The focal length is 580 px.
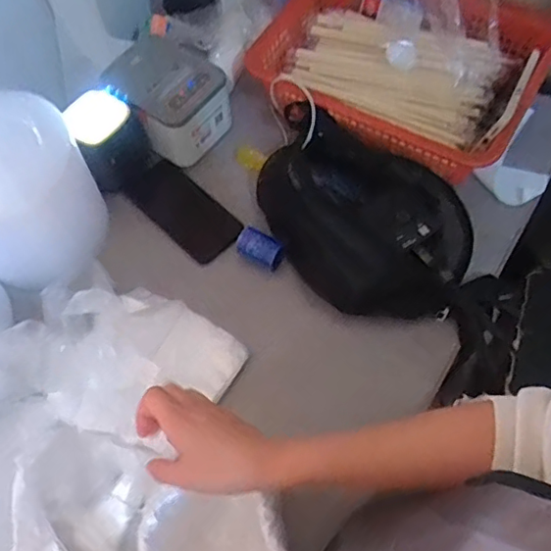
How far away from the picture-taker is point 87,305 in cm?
61.5

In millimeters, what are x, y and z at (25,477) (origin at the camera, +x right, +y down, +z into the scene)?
(-171, 138, 380)

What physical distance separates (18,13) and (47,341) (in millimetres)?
455

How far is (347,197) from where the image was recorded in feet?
2.308

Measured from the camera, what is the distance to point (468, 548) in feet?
0.906

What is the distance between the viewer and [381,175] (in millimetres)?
702

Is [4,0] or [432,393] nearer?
[432,393]

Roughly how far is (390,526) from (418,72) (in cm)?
59.9

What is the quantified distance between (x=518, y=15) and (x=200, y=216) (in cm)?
46.2

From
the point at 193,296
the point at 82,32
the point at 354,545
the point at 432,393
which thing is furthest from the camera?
the point at 82,32

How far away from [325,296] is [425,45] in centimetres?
36.0

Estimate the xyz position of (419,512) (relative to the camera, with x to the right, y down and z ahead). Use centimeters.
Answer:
(8.9, 14.6, 34.5)

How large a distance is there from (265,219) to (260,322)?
0.441ft

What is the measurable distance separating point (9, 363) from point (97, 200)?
0.244 meters

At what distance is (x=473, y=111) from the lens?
0.763 meters

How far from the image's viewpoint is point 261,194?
732 millimetres

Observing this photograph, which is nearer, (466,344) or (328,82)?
(466,344)

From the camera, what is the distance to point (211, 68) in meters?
0.746

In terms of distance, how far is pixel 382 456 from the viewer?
0.419 metres

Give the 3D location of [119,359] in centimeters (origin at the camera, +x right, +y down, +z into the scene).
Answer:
(-15.3, 8.2, 55.4)

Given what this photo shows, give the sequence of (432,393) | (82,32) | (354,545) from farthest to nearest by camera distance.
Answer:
(82,32), (432,393), (354,545)

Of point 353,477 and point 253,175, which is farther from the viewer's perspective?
point 253,175

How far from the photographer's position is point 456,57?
2.355 ft
